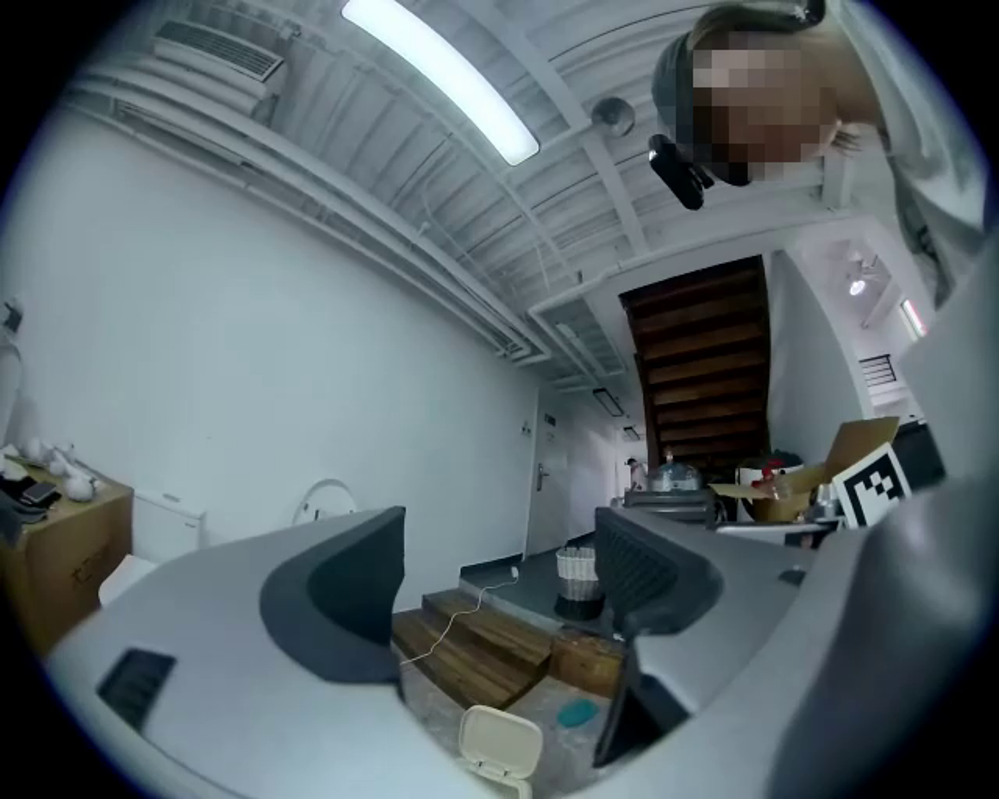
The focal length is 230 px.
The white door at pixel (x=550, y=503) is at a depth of 2888 mm.
